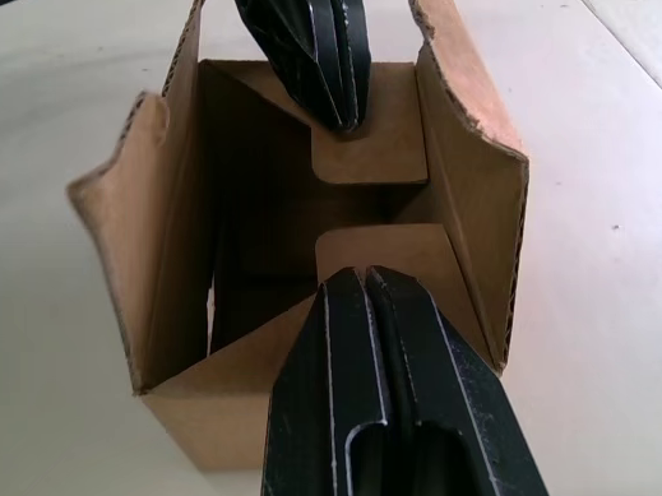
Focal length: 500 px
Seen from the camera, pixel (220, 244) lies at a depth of 6.0 inches.
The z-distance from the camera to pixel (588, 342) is 6.8 inches.
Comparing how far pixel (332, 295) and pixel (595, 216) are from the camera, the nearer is pixel (332, 295).
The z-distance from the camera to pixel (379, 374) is 2.5 inches.
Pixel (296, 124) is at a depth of 6.0 inches.
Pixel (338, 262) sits 4.6 inches from the camera.
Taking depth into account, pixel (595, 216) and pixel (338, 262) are 5.7 inches apart.
